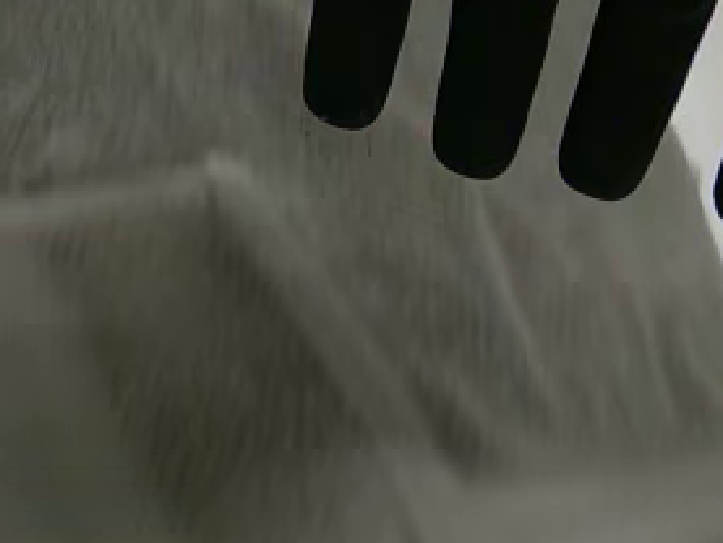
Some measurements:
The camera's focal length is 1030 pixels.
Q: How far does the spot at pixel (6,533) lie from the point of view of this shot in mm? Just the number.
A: 177
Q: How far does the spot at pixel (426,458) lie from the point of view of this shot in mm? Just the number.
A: 260
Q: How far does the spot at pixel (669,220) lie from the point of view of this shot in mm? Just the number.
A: 415
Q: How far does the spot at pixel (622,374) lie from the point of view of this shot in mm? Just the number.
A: 344
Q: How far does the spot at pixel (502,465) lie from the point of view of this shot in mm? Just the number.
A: 281
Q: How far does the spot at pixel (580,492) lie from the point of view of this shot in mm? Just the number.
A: 304
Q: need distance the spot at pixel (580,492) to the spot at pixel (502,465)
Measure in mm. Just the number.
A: 37
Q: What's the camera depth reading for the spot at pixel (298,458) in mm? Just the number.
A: 230
